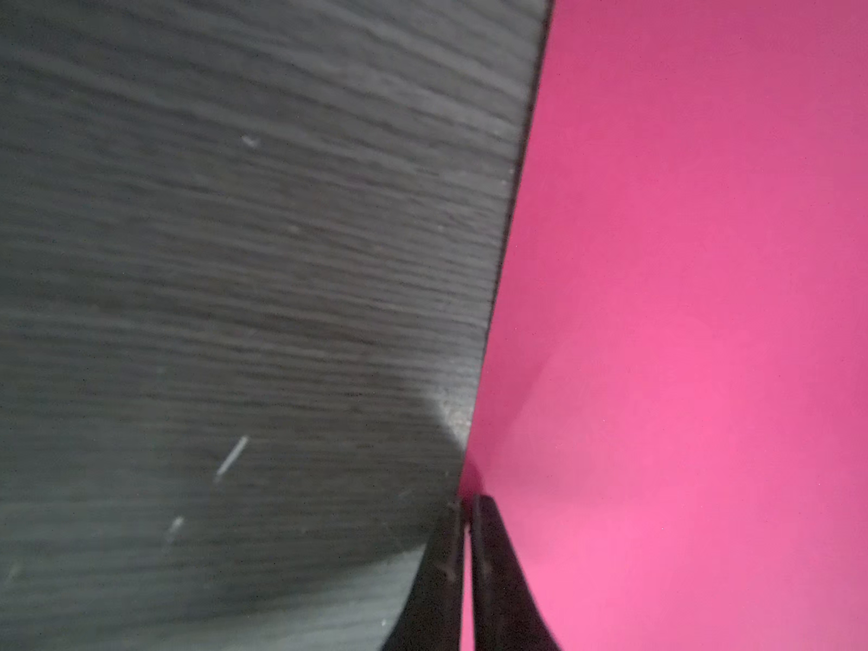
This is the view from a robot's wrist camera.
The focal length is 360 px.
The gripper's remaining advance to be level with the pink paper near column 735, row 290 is 2.3 cm.
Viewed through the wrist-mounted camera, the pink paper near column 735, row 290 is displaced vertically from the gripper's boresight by 5.1 cm up.
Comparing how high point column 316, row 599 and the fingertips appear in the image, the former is lower.
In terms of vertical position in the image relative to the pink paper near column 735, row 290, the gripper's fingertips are further down.
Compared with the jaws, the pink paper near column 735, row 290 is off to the right.
